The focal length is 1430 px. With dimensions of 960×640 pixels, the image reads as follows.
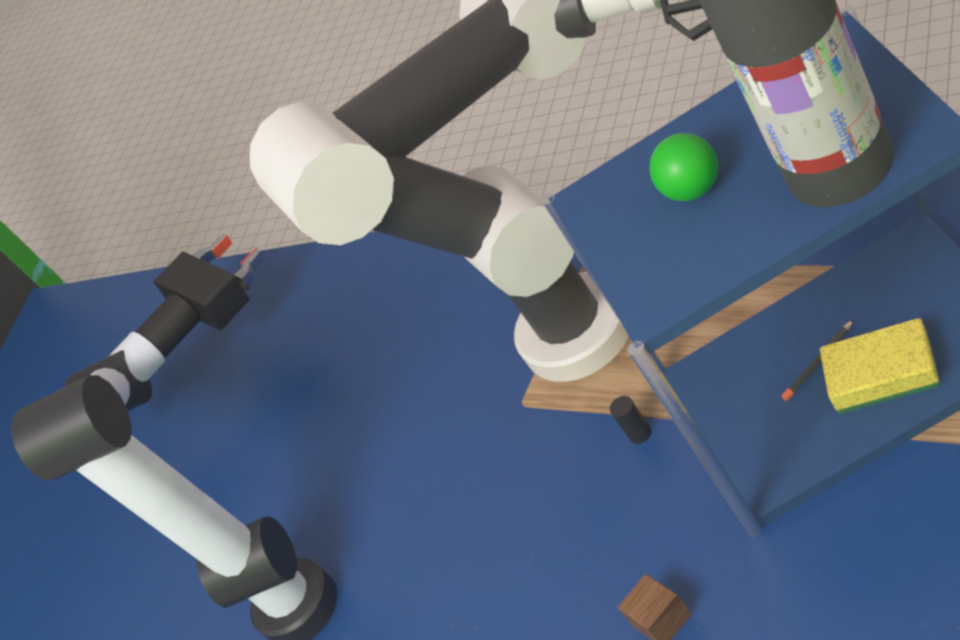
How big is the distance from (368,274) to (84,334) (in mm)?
493

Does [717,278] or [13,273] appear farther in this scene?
[13,273]

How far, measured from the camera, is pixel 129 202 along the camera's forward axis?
365.6 cm

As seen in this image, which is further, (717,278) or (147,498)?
(147,498)

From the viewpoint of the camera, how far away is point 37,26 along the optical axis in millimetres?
4638

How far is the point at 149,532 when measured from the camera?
1729 millimetres

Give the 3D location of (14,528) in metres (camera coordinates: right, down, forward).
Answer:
(-0.607, 0.272, 1.860)

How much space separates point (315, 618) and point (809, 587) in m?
0.518

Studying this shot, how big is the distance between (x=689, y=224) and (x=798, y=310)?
299mm

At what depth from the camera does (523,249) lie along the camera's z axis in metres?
1.423

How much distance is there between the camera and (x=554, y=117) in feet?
9.956

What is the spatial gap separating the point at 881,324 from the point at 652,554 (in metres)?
0.315

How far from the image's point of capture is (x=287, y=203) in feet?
4.208

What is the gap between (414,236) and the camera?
4.543 feet

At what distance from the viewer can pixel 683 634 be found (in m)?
1.293

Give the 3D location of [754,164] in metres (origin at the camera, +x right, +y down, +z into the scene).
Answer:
(0.231, -0.131, 1.203)

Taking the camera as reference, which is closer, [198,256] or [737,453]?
[737,453]
